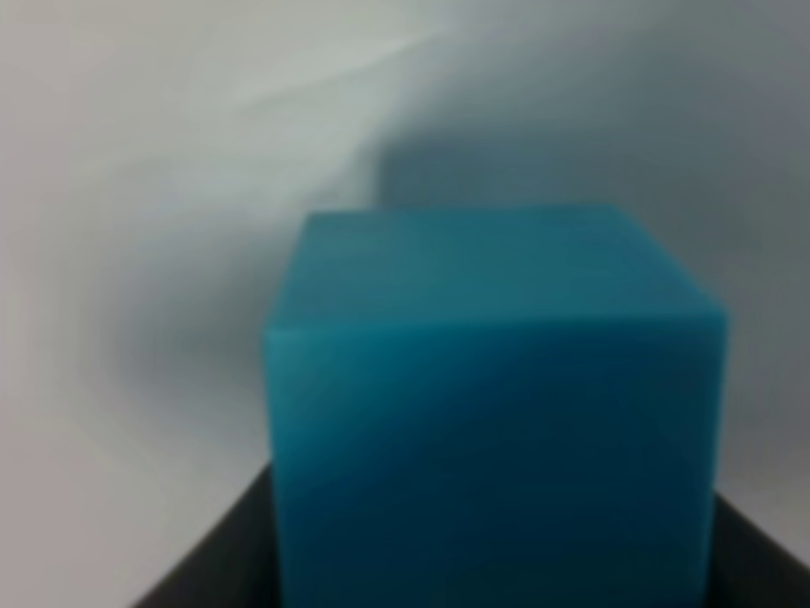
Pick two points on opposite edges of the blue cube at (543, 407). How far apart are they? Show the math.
Real size ≈ 4.4 cm
Endpoints: (268, 407), (719, 407)
Size in pixels = 719 − 268 = 451 px
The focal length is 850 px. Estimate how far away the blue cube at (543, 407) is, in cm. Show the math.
Depth = focal length × real size / size in pixels = 850 × 4.4 / 451 = 8.3 cm
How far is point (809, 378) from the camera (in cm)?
13.5
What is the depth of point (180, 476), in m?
0.11
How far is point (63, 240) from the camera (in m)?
0.14
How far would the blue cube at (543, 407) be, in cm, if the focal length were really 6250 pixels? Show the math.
Depth = focal length × real size / size in pixels = 6250 × 4.4 / 451 = 61.0 cm
